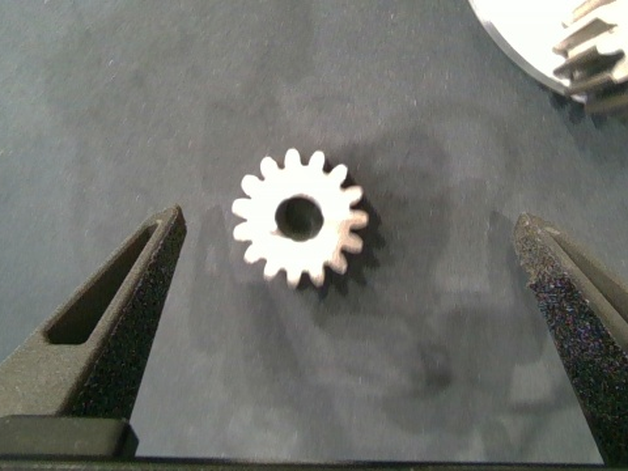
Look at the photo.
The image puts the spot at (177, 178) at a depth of 156 millimetres.
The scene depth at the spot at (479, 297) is 155 millimetres.
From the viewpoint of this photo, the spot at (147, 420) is 169 millimetres away.
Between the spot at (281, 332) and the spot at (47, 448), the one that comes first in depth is the spot at (47, 448).
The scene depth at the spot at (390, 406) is 163 millimetres.
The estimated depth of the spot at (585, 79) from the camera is 125 millimetres.
